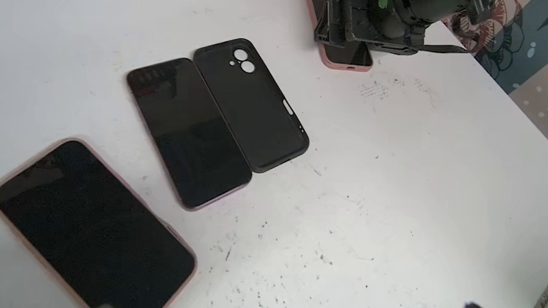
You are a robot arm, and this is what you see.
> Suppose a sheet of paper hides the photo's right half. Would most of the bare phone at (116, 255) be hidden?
no
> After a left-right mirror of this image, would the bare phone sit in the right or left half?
right
